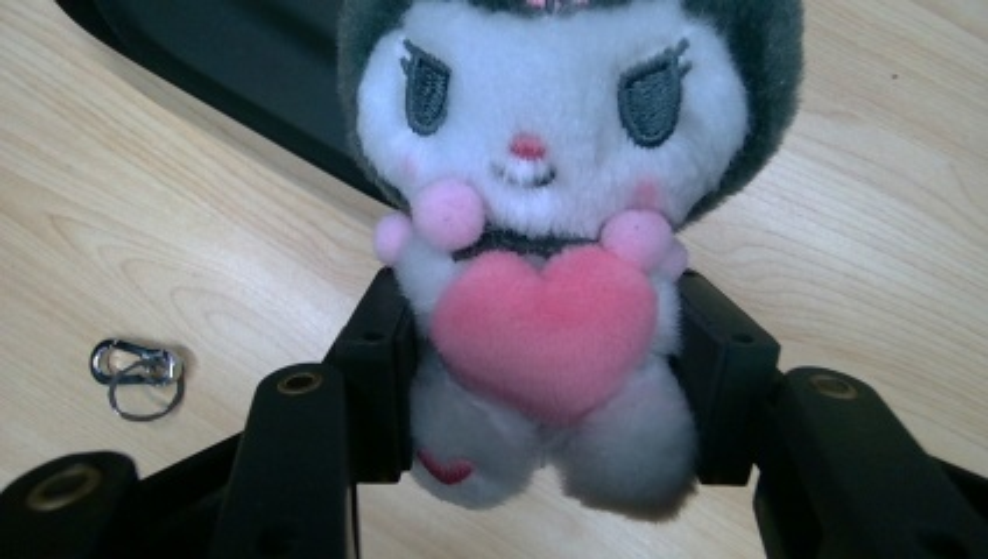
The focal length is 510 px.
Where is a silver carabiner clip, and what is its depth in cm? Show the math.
Pixel: (124, 364)
Edge pixels: (94, 379), (182, 379)
Size in pixels = 182 - 94 = 88 px
Actual size ~ 4.4 cm
Depth = focal length * actual size / size in pixels = 510 * 4.4 / 88 = 25.5 cm
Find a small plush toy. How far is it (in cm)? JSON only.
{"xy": [565, 122], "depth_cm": 7.2}
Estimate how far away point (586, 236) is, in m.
0.080
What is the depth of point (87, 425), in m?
0.254
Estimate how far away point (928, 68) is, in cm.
21.8
